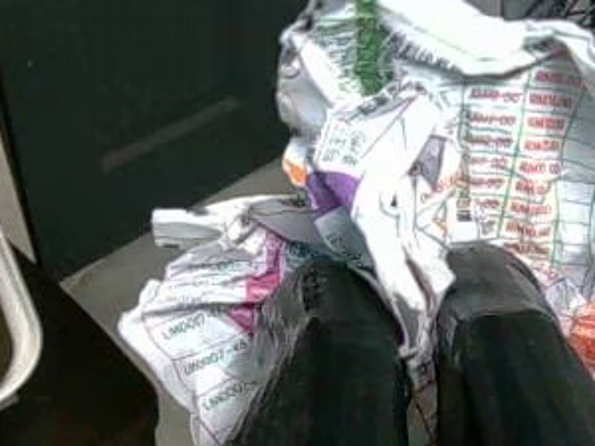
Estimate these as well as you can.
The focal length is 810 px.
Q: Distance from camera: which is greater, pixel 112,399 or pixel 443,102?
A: pixel 112,399
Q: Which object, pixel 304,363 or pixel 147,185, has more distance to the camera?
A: pixel 147,185
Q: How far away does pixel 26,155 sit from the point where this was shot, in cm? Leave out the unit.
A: 96.0
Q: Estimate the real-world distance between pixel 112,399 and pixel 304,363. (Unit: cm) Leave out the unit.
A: 44.8
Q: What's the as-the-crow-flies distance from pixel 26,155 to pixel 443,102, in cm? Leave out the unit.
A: 92.5
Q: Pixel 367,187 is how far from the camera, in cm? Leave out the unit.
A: 8.6
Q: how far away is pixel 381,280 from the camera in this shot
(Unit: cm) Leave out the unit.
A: 7.9
